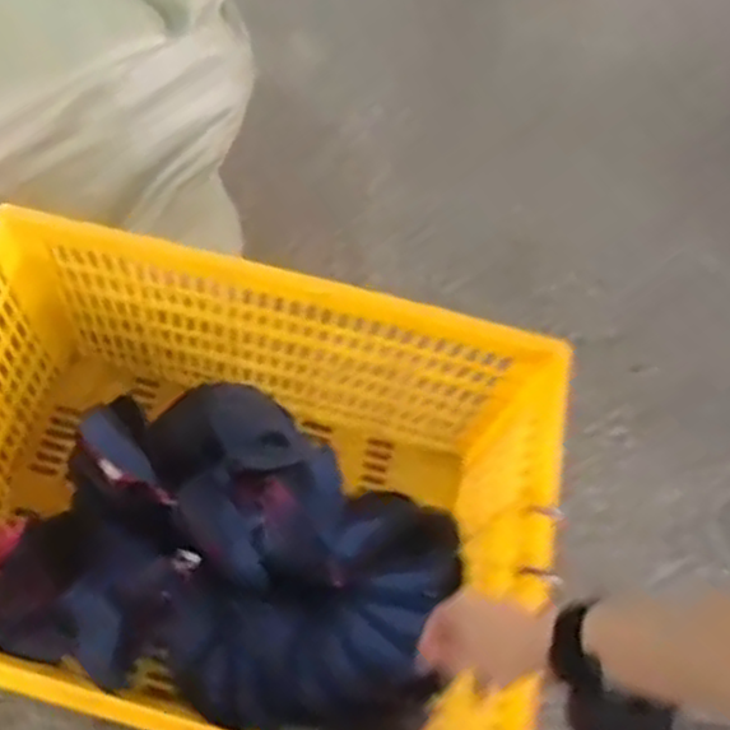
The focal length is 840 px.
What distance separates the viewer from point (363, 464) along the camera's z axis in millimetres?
1298

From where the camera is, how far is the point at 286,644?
0.95m

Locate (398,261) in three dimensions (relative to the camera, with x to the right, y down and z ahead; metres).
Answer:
(0.054, -0.181, 1.464)

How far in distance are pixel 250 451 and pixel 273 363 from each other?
128mm

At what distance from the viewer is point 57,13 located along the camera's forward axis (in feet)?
3.20

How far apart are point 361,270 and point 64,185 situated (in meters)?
0.52

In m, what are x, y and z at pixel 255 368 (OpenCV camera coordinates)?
(-0.156, 0.004, 1.179)

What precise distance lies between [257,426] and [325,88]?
2.737 ft

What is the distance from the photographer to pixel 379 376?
1.13 metres

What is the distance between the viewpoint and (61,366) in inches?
50.65

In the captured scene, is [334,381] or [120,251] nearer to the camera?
[120,251]

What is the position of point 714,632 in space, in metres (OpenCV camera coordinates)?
(0.207, 0.158, 0.550)

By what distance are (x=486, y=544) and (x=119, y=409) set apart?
1.637 feet

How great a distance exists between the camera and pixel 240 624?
3.112ft

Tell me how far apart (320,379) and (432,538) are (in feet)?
0.95

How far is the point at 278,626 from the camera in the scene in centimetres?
95.3

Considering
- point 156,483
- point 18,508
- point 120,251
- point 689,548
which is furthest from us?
point 689,548

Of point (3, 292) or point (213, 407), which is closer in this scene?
point (3, 292)

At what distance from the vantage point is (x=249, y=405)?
119.3 centimetres

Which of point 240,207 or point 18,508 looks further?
point 240,207

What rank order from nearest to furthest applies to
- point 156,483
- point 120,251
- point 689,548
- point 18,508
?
point 120,251, point 156,483, point 18,508, point 689,548

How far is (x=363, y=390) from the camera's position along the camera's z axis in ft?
3.85

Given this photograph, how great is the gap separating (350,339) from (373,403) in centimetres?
21.2
